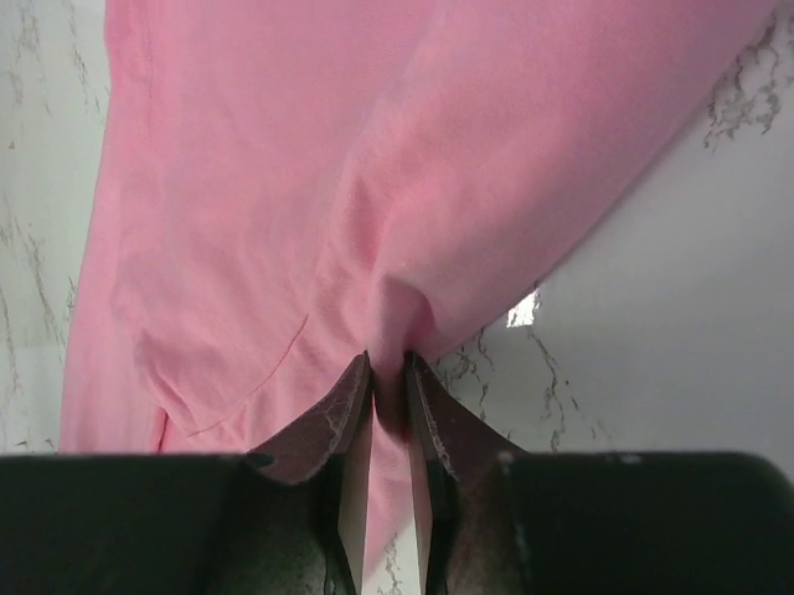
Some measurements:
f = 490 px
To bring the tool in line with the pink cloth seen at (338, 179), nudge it left.
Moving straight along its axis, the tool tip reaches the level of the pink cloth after 5.8 centimetres.
